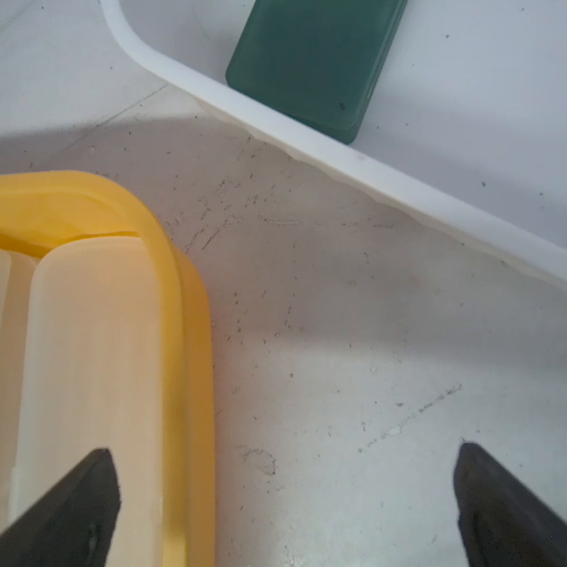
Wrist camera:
Input: Say whether the yellow tray located at [28, 213] is left of the gripper. Write 1 for yes and 0 for no.
Output: 1
Input: How far must I push the gripper forward so the fingertips line up with the yellow tray located at [28, 213]? No need to be exact.
Output: 9 cm.
Input: In the gripper's frame of reference, is the yellow tray located at [28, 213] up or down from the jaws' axis, and how much? No need to be exact.
Output: Up by 3 cm.
